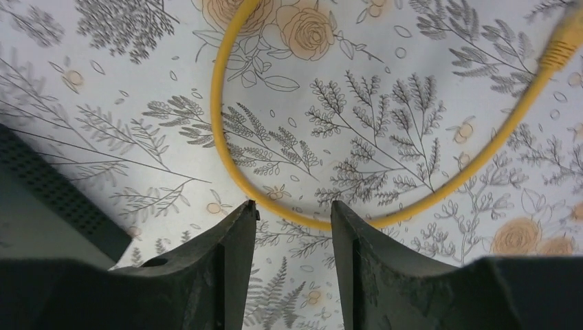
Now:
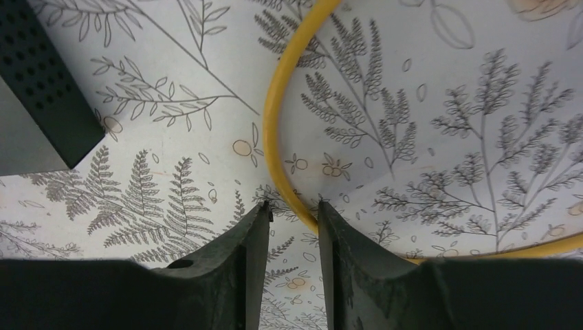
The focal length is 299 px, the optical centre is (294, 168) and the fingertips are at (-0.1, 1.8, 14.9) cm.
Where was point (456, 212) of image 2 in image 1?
[380, 181]
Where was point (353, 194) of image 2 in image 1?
[300, 204]
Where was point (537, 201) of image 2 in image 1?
[427, 146]
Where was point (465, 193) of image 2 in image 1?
[373, 166]
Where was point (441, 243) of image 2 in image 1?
[391, 209]
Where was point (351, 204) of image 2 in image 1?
[305, 212]
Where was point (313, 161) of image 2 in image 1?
[260, 195]
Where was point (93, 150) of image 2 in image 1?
[128, 252]
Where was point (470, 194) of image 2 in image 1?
[377, 164]
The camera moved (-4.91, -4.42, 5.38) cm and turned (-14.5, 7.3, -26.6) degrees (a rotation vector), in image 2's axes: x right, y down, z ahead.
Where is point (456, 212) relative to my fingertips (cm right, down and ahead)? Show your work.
Match in image 1: (380, 181)
Lens distortion: small
Without the rotation = (380, 181) rotated by (14.5, -7.3, 26.6) degrees = (344, 136)
Parallax in x = 344 − 456 = -112 px
Pixels from centre = 344 − 294 = 50 px
Depth = (focal length × move right − pixels from centre × move ahead) ÷ parallax = (299 × (-4.91) − 50 × 5.38) ÷ (-112) = (-1468.09 − 269) ÷ (-112) = -1737.09 ÷ (-112) = 15.5 cm
Right of the camera = (x − centre x) × depth ÷ focal length = (456 − 294) × 15.5 ÷ 299 = 8.4 cm
Down from the camera = (y − centre y) × depth ÷ focal length = (212 − 168) × 15.5 ÷ 299 = 2.3 cm
From the fingertips = (right, down, depth) − fingertips = (8.4, 2.3, 15.5) − (-0.1, 1.8, 14.9) = (8.5, 0.5, 0.6) cm
Between the fingers? no
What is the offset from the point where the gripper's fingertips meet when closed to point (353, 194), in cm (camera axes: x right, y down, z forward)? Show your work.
Match in image 1: (300, 204)
Lens distortion: small
Without the rotation = (300, 204) rotated by (14.5, -7.3, 26.6) degrees = (263, 121)
Parallax in x = 263 − 353 = -90 px
Pixels from centre = 263 − 294 = -31 px
Depth = (focal length × move right − pixels from centre × move ahead) ÷ parallax = (299 × (-4.91) − (-31) × 5.38) ÷ (-90) = (-1468.09 − (-166.78)) ÷ (-90) = -1301.31 ÷ (-90) = 14.5 cm
Right of the camera = (x − centre x) × depth ÷ focal length = (353 − 294) × 14.5 ÷ 299 = 2.9 cm
Down from the camera = (y − centre y) × depth ÷ focal length = (194 − 168) × 14.5 ÷ 299 = 1.3 cm
From the fingertips = (right, down, depth) − fingertips = (2.9, 1.3, 14.5) − (-0.1, 1.8, 14.9) = (3.0, -0.5, -0.4) cm
Between the fingers? maybe
